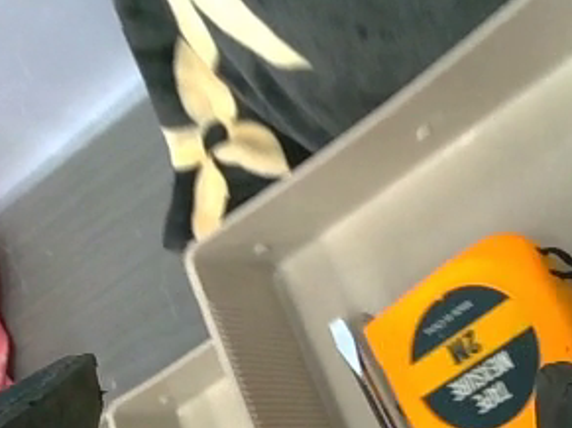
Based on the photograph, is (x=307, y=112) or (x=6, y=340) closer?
(x=307, y=112)

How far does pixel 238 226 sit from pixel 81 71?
1.397 ft

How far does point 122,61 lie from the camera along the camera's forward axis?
2.094ft

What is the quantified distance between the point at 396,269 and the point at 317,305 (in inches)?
1.28

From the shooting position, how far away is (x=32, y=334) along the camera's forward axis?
673mm

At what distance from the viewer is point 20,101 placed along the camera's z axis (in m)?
0.649

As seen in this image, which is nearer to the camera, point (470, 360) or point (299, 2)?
point (470, 360)

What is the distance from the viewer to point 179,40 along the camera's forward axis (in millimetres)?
532

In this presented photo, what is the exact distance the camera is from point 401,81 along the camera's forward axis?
1.113ft

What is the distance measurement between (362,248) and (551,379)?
0.132m

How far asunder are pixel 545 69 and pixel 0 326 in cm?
58.0

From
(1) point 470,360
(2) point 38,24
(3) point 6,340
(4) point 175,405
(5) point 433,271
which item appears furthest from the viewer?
(3) point 6,340

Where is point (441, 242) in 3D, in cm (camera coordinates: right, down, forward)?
(5.0, 0.9, 24.9)

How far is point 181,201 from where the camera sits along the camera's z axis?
58.6 cm

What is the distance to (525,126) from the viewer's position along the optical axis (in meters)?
0.240

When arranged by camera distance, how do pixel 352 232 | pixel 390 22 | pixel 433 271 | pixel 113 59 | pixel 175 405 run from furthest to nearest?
pixel 113 59, pixel 175 405, pixel 390 22, pixel 352 232, pixel 433 271

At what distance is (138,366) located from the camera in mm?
588

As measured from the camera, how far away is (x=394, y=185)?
0.261 m

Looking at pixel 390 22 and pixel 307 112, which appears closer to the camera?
pixel 390 22

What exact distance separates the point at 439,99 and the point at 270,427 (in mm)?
111

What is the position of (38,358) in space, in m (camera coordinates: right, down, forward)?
(-0.211, 0.124, 0.661)

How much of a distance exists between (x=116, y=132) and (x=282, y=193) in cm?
44.2

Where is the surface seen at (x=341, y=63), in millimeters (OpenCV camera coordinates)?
(25, -65, 344)
